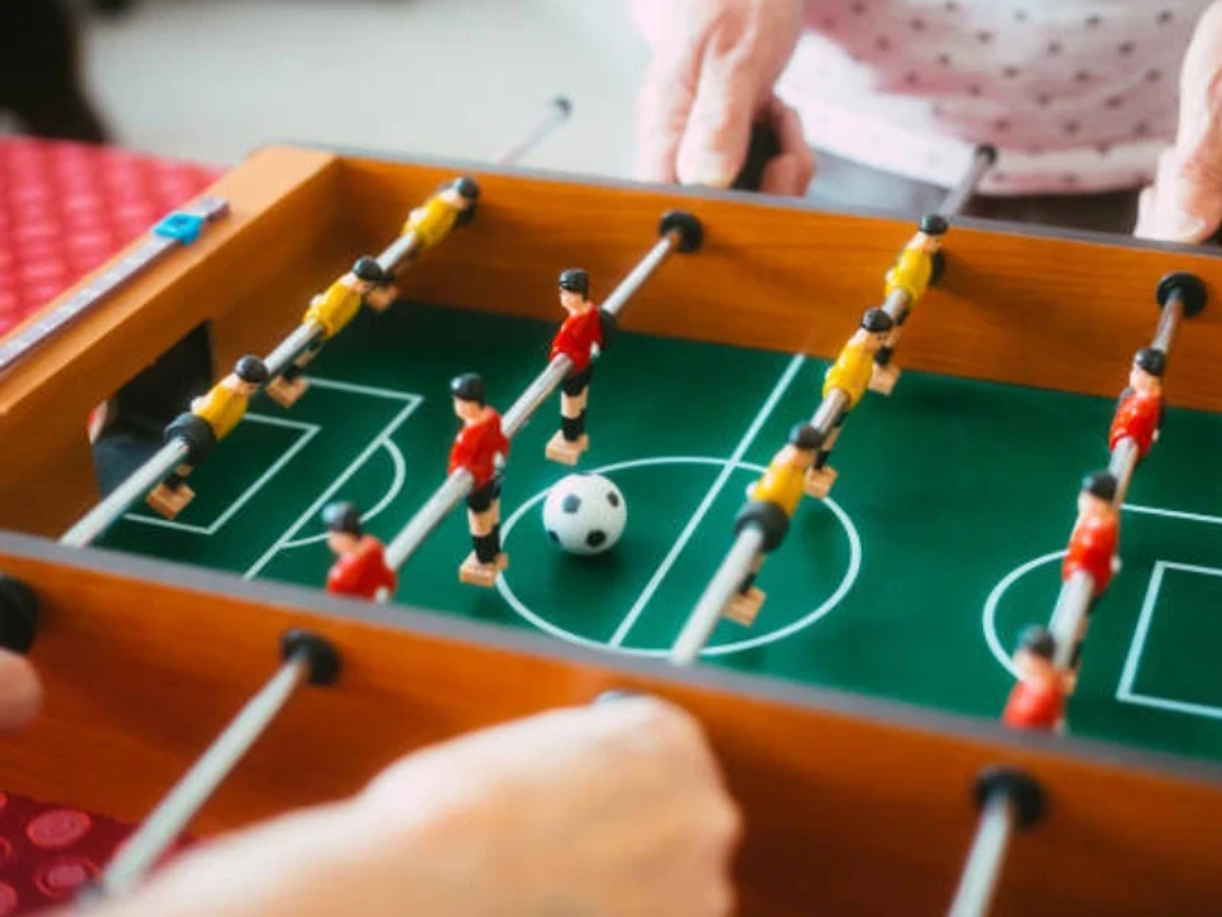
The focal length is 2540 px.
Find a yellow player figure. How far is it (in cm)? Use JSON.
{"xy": [773, 512], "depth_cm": 69.1}
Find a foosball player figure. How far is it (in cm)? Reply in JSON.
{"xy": [483, 474], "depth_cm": 72.1}
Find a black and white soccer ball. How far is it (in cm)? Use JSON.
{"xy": [584, 514], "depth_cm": 74.6}
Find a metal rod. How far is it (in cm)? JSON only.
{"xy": [201, 779], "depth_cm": 60.1}
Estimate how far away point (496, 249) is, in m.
0.874
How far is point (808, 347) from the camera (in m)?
0.854
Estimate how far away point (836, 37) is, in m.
1.005
